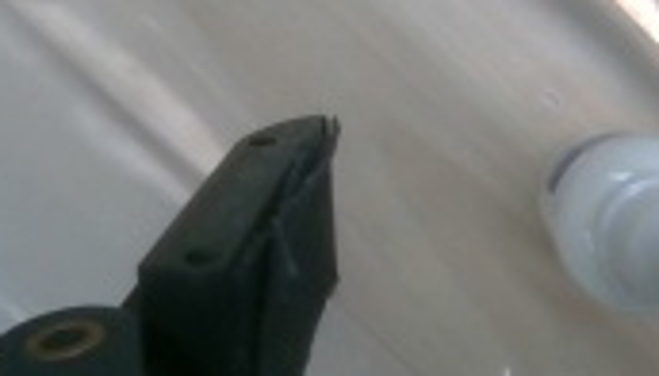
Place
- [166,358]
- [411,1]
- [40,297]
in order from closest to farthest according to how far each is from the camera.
[166,358]
[411,1]
[40,297]

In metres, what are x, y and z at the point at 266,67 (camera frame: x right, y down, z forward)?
(-0.014, -0.028, 0.195)

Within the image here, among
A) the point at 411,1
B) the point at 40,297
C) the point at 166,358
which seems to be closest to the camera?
the point at 166,358

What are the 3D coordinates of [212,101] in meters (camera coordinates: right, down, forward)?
(-0.026, -0.020, 0.198)

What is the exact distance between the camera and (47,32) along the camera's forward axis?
0.664ft

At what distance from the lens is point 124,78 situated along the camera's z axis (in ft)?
0.659

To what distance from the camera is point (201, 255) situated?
0.255ft

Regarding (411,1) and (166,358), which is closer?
(166,358)

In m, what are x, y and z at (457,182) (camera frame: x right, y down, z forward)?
(0.030, -0.001, 0.191)

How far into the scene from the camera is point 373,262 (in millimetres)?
196

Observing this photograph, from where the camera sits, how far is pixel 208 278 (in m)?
0.074

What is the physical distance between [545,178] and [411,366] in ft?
0.176

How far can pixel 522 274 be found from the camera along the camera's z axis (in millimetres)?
191

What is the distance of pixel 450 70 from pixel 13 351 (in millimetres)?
134

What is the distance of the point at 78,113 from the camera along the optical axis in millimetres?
203

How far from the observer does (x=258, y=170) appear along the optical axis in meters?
0.093

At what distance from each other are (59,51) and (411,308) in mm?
100

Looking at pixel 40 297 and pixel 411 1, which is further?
pixel 40 297

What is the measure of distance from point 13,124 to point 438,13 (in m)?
0.101

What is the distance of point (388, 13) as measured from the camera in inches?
7.47

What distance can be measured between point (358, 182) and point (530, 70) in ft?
0.155

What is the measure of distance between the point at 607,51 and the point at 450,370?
8.2 centimetres
